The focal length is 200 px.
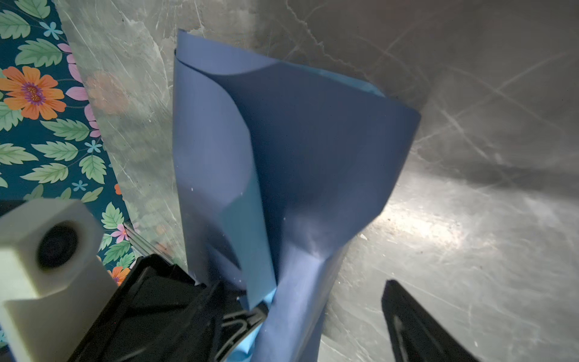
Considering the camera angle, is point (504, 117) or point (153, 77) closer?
point (504, 117)

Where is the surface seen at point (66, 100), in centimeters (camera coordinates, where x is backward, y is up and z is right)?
(-49.7, 17.1, -58.3)

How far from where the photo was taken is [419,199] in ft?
0.450

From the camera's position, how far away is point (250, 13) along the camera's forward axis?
16.7 cm

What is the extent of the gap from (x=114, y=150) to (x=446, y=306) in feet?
2.158

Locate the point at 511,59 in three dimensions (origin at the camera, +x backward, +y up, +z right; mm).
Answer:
(-96, 52, 100)

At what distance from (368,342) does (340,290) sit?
0.184 feet

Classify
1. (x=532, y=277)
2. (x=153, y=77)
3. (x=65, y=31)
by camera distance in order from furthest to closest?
(x=65, y=31), (x=153, y=77), (x=532, y=277)

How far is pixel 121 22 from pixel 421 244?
1.466 ft

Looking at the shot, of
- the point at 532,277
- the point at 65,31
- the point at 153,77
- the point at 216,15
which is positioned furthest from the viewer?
the point at 65,31

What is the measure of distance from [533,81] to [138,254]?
2.837 feet

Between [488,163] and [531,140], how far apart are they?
19 mm

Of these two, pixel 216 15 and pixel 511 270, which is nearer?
pixel 511 270

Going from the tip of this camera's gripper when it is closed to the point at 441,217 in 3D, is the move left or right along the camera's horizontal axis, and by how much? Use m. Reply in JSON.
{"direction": "right", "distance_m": 0.092}

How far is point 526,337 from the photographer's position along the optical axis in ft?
0.416

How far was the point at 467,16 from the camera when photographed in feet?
0.328

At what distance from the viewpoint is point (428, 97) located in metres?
0.118

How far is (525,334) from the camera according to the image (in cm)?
12.7

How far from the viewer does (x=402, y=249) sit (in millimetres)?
154

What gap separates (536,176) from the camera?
0.103m

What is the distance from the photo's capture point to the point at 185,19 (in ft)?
0.695

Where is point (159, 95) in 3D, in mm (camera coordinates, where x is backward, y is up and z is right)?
(-288, 106, -206)

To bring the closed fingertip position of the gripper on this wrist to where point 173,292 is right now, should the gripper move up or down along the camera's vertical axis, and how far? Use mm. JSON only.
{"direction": "down", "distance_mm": 23}

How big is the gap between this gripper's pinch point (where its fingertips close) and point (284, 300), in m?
0.042

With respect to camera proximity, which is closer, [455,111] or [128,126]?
[455,111]

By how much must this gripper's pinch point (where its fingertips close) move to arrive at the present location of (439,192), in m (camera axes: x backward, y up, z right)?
(-0.035, 0.040, 0.088)
